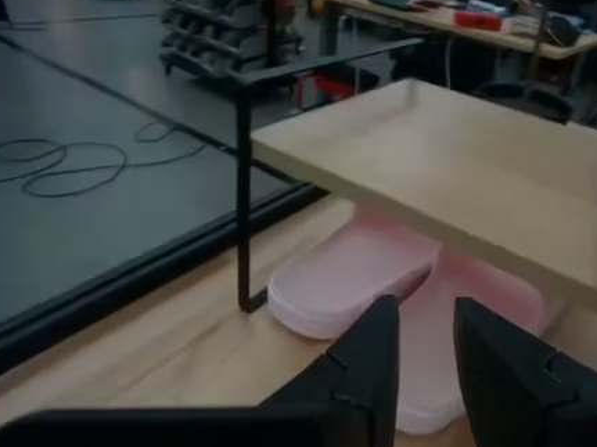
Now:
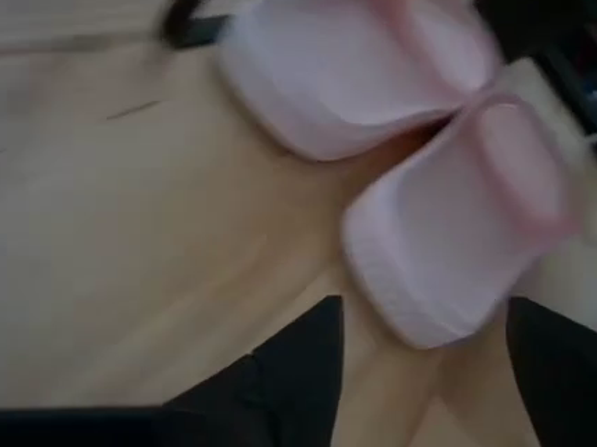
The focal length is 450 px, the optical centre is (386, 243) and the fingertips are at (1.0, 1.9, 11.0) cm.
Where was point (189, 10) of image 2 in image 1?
[247, 295]
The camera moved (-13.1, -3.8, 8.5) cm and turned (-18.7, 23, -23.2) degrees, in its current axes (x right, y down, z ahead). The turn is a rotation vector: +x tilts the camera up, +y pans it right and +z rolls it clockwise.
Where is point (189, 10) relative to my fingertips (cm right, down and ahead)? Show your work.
In image 1: (247, 295)
Lens distortion: small
With the camera's turn undone = (247, 295) rotated by (18.7, -23, 23.2) degrees = (19, 20)
Shift in x = 19 - 189 = -170 px
Pixels from centre = 19 - 386 = -367 px
Depth = (focal length · move right - pixels from centre · move ahead) / shift = (450 · (-13.1) - (-367) · 8.5) / (-170) = (-5895 - (-3119.5)) / (-170) = -2775.5 / (-170) = 16.3 cm
Right of the camera ≈ -7.3 cm
Down from the camera ≈ -8.5 cm
Offset = (right, down, depth) - fingertips = (-7.3, -8.5, 16.3) - (1.0, 1.9, 11.0) = (-8.3, -10.4, 5.3) cm
Is that point where the fingertips would close? no
